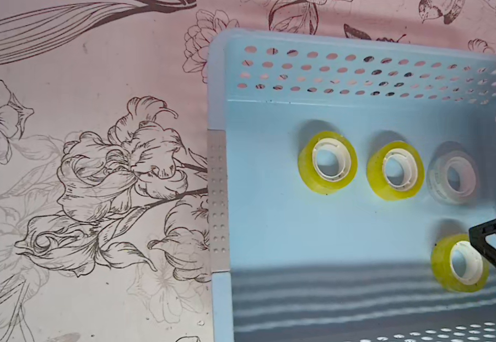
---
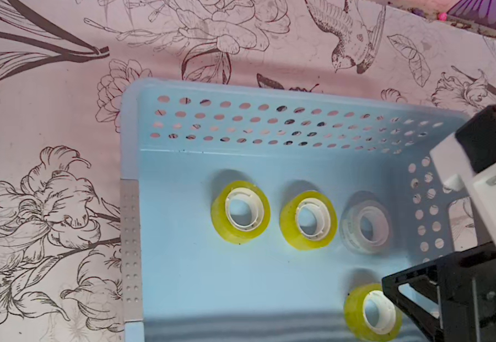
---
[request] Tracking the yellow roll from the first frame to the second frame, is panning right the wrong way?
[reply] yes
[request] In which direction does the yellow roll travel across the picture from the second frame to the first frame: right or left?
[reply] right
